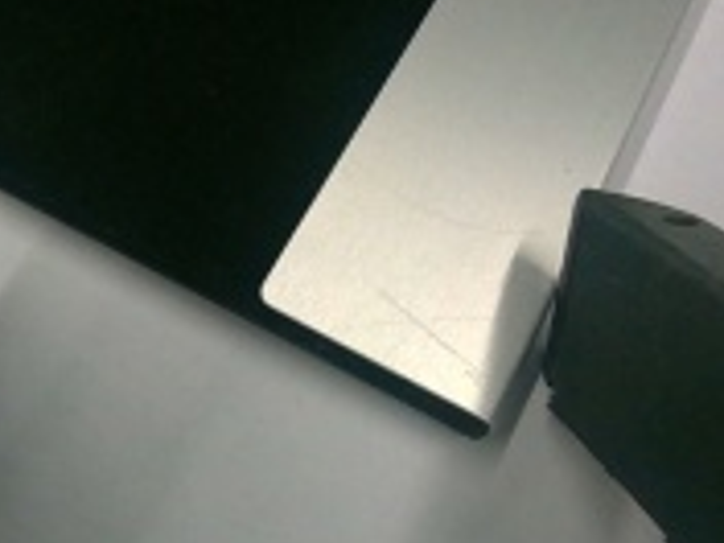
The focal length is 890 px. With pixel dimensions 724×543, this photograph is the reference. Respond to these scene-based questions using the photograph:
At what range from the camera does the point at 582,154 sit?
12.1 centimetres

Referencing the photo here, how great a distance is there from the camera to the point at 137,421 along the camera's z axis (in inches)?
3.81

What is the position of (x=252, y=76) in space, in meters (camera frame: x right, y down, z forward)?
(-0.015, -0.026, 0.117)

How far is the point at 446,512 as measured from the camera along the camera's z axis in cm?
9.8

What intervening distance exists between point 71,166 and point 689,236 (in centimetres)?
6.9

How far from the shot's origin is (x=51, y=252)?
0.341ft

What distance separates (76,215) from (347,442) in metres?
0.042

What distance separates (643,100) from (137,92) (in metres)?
0.066

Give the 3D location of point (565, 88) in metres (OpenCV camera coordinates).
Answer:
(0.026, -0.024, 0.125)

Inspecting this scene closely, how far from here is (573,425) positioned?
102mm

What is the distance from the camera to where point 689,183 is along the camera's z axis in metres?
0.121

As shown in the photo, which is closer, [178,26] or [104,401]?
[104,401]

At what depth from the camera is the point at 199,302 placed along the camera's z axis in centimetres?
10.4

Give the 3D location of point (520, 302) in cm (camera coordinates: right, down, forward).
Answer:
(1.8, 0.4, 11.0)

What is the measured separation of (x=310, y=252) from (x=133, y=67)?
3.5 centimetres

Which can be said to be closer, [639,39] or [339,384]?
[339,384]

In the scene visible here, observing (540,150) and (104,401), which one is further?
(540,150)

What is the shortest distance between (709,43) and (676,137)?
1.7 cm

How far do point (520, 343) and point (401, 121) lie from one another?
3.2 centimetres

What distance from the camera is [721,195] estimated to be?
0.121 metres

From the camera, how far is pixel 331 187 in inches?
4.43
